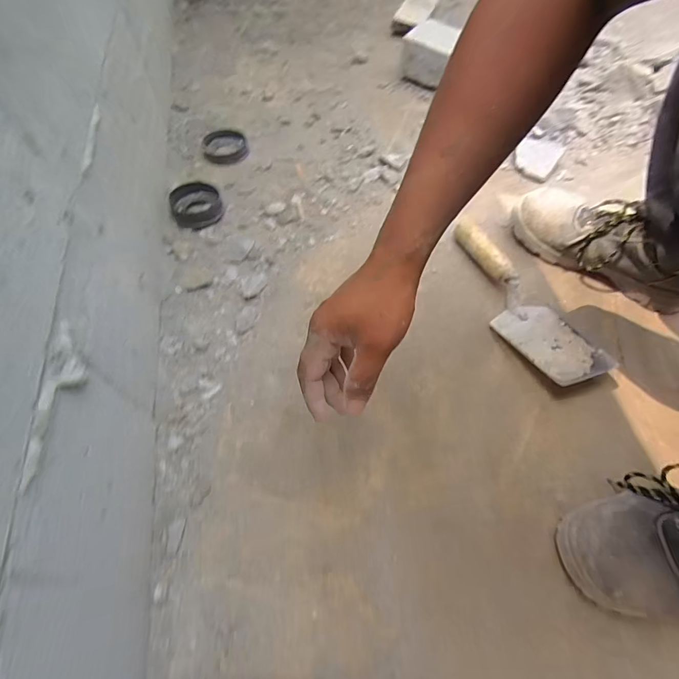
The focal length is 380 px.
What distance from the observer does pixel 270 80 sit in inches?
35.24

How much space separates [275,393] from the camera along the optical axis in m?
0.478

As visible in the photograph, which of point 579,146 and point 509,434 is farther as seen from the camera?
point 579,146

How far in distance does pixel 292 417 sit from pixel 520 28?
39.7 centimetres

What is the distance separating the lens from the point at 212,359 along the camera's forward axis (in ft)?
1.669

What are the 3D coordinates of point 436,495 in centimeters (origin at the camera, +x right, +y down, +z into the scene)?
(10.8, 17.5, 43.0)

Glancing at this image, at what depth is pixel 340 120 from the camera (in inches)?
31.83

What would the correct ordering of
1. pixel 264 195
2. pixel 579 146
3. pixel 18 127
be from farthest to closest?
1. pixel 579 146
2. pixel 264 195
3. pixel 18 127

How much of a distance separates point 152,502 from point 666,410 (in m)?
0.626

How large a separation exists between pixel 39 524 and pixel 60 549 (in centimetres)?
2.9

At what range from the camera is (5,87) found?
0.282 m

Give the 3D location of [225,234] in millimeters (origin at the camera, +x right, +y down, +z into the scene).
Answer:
(-186, -171, 627)

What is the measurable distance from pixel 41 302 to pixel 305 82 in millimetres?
851

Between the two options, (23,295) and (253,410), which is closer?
(23,295)

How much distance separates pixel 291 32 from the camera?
3.456 feet

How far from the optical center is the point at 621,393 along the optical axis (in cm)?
49.6

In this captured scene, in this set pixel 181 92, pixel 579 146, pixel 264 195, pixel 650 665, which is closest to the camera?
pixel 650 665

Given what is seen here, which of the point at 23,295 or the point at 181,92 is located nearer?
the point at 23,295

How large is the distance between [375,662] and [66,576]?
274 millimetres

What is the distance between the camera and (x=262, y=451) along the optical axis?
1.459 feet

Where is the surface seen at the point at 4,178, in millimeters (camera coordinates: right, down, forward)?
(-230, -110, 264)

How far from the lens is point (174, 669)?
0.351m

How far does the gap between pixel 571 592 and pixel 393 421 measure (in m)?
0.245
